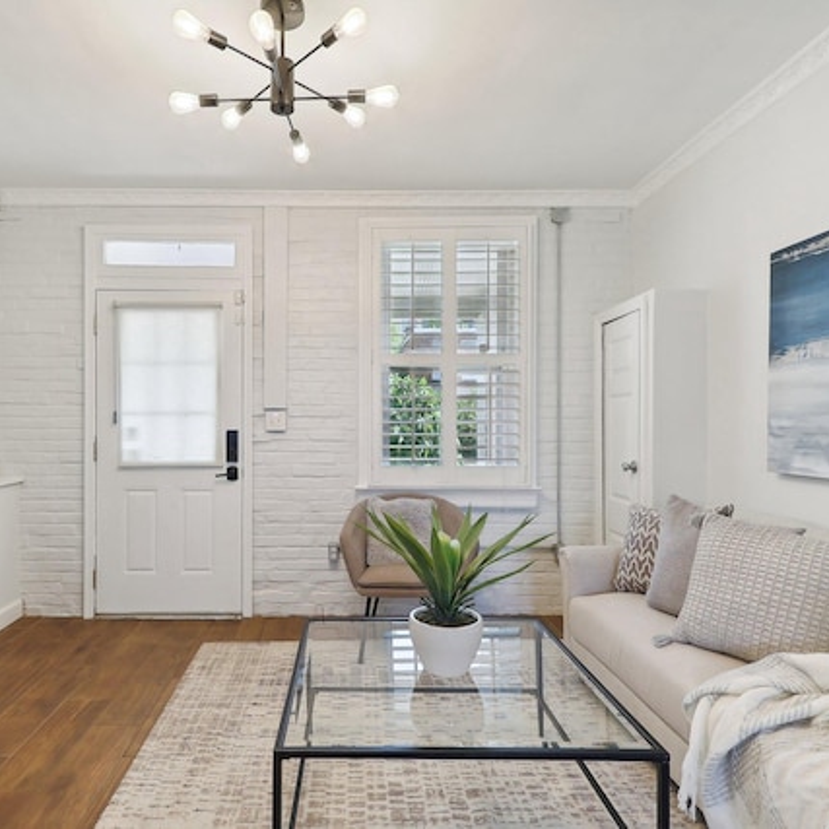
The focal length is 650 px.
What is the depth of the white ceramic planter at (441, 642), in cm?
203.3
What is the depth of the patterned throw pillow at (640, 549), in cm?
286.1
